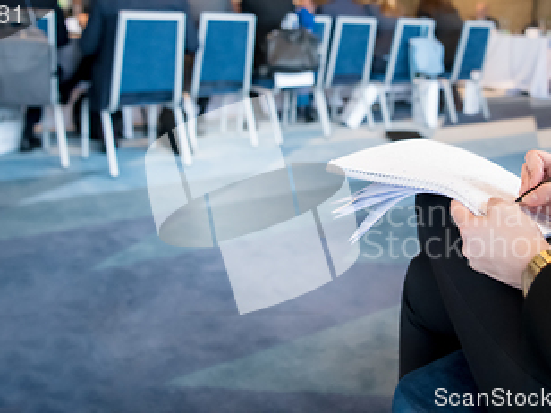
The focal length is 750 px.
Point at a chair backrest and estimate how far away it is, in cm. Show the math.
Pixel: (147, 58)
Endpoints: (136, 104), (160, 11)
Span in the image = sqrt((160 - 136)^2 + (104 - 11)^2) = 96 px
Actual span ≈ 49.9 cm
Depth = focal length * actual span / span in the image = 750 * 49.9 / 96 = 389.8 cm
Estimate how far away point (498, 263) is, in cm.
106.3
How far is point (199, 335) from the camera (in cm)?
212.2
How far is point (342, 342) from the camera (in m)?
2.103
